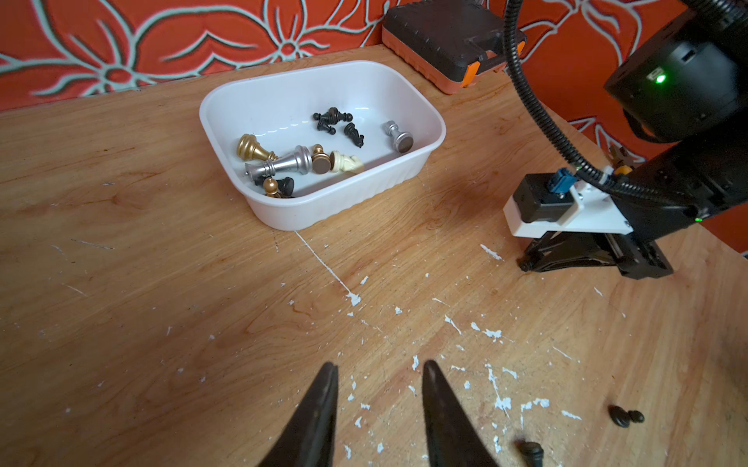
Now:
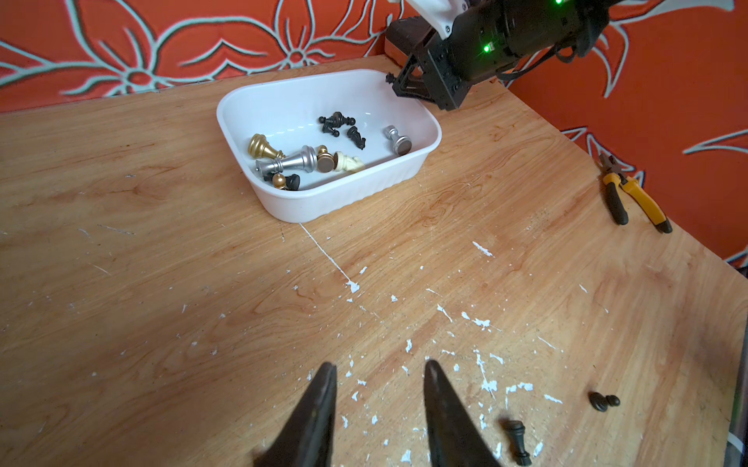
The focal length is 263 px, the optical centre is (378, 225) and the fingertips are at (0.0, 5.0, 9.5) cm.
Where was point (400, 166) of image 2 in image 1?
[402, 166]
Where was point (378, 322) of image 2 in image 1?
[382, 337]
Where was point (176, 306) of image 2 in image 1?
[160, 328]
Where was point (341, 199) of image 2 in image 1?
[339, 203]
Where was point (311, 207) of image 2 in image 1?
[307, 214]
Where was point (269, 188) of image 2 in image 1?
[259, 196]
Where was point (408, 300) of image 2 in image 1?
[414, 312]
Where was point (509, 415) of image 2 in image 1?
[525, 435]
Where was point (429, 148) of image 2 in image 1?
[433, 145]
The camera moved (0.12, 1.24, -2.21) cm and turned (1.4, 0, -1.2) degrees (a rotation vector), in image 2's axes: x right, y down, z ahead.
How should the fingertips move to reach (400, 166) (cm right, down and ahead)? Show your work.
Match in image 1: (402, 166)
Lens distortion: small
Without the rotation = (402, 166) rotated by (-1.4, 0, 1.2) degrees = (403, 173)
Shift in y = 173 - 166 = 7 px, too small to triangulate
Estimated depth ≈ 30.5 cm
Right of the camera ≈ 2.6 cm
Down from the camera ≈ -6.4 cm
Offset = (right, down, depth) - fingertips = (2.6, -6.4, 30.5) - (0.0, 5.0, 9.5) = (2.6, -11.4, 21.0) cm
Between the fingers? no
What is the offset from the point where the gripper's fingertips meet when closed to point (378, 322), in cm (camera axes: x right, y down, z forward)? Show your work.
Match in image 1: (382, 337)
Lens distortion: small
Without the rotation = (382, 337) rotated by (-1.4, 0, 1.2) degrees = (380, 345)
Shift in y = 345 - 322 = 23 px
Pixels from centre = 345 - 225 = 120 px
Depth = (focal length * move down - pixels from centre * move ahead) / shift = (263 * 1.24 - 120 * (-2.21)) / 23 = (326.12 - (-265.2)) / 23 = 591.32 / 23 = 25.7 cm
Right of the camera ≈ 0.1 cm
Down from the camera ≈ 8.9 cm
Offset = (right, down, depth) - fingertips = (0.1, 8.9, 25.7) - (0.0, 5.0, 9.5) = (0.1, 3.9, 16.2) cm
Between the fingers? no
